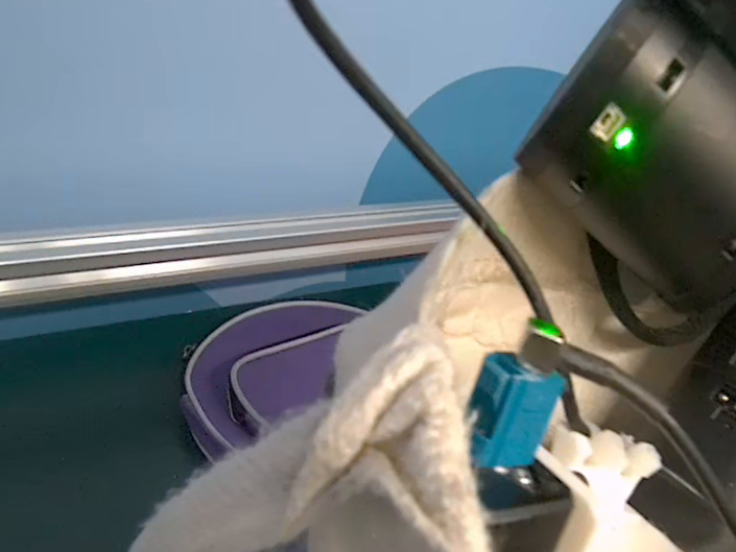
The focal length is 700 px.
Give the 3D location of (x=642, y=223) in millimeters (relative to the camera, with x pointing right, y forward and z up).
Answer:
(62, 153, 11)

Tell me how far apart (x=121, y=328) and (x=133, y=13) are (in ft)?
0.592

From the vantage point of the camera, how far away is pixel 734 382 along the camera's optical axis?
0.157 m

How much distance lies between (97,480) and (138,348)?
4.03 inches

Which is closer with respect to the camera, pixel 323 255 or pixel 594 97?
pixel 594 97

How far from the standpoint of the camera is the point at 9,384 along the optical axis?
1.480ft

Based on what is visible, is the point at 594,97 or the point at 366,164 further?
the point at 366,164

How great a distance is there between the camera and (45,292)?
474 millimetres

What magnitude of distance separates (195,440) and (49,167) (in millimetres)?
186

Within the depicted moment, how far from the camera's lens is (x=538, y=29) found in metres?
0.632

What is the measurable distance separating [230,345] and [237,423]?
0.065 m

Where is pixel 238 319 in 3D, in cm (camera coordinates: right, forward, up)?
(-8.7, 51.9, -3.3)

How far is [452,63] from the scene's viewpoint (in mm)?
603

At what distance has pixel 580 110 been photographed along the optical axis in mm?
151

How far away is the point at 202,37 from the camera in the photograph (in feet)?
1.650

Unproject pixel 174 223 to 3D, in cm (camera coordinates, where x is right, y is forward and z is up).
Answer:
(-12.6, 52.4, 2.8)

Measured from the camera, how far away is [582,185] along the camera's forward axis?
6.17 inches

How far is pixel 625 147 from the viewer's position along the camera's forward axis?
149 millimetres

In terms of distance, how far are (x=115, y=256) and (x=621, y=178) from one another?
40.3 cm
